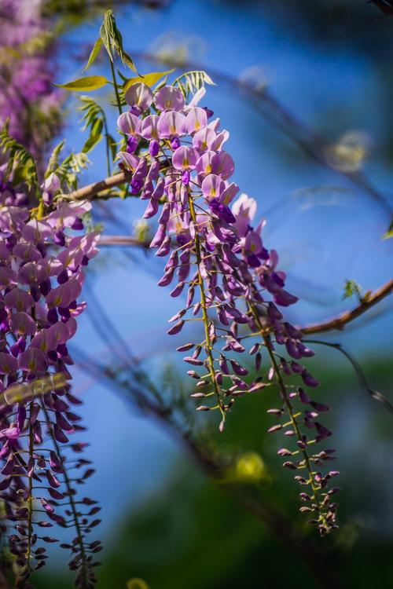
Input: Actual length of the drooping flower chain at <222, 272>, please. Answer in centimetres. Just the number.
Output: 32.3
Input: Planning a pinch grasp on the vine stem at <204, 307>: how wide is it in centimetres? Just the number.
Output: 0.3
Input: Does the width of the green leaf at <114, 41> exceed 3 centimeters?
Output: no
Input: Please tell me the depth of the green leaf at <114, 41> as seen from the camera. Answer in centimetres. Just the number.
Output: 65.6
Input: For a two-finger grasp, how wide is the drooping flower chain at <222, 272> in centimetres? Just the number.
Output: 7.4
